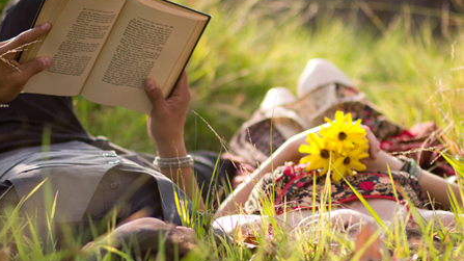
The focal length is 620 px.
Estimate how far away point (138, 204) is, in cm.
86.8
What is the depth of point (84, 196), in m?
0.84
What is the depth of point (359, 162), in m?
0.93
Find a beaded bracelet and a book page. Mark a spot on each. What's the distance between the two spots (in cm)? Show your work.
Beaded bracelet: pixel (173, 162), depth ≈ 97.5 cm
Book page: pixel (140, 56), depth ≈ 91.8 cm
Gap in the image plane ≈ 16.6 cm
Depth gap = 97.5 - 91.8 = 5.7 cm
Distance = √(gap in the image plane² + depth gap²) = √(16.6² + 5.7²) = 17.6 cm
